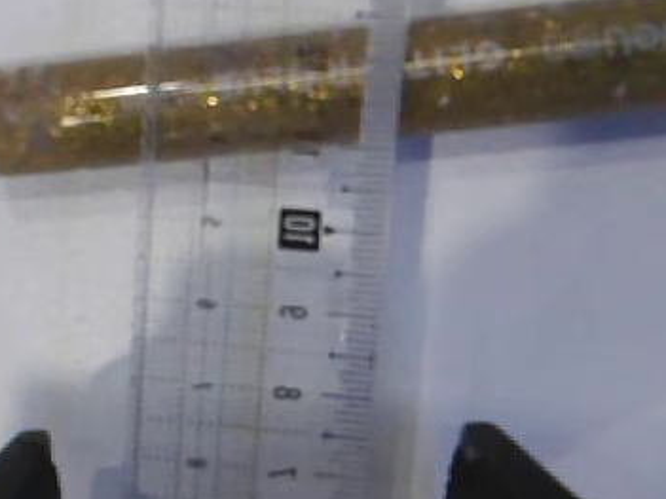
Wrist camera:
Tell me how far the end effector's fingertips are from the gold glitter glue @ (365, 97). -> 1.9 inches.
